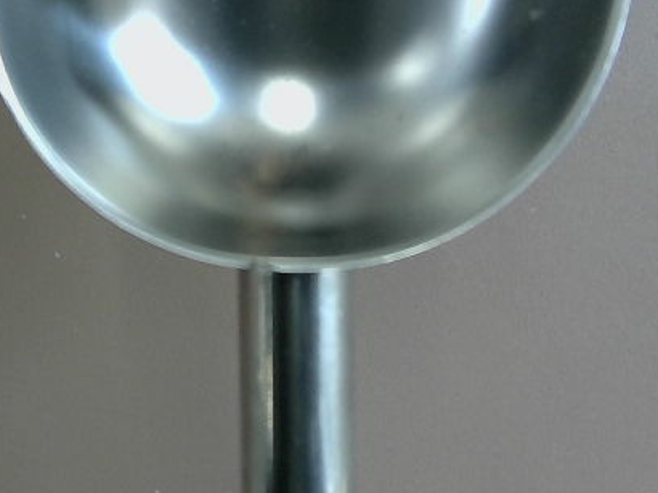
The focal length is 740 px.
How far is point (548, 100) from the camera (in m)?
0.139
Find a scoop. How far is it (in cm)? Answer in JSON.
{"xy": [302, 4], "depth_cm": 14.3}
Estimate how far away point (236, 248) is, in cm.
12.2
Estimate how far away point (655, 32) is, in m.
0.216
